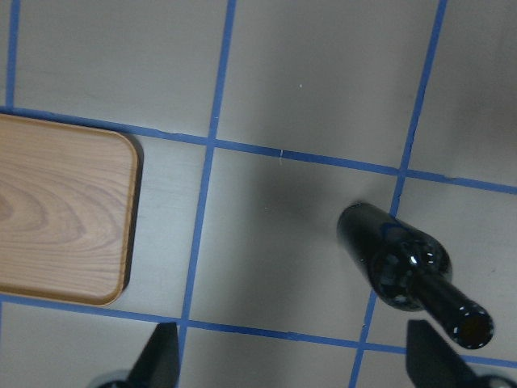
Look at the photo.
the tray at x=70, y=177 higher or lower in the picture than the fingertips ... higher
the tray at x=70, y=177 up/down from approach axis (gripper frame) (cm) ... up 4.8
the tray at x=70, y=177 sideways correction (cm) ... left 24.4
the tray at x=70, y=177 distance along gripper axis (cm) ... 30.1
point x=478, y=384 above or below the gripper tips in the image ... below
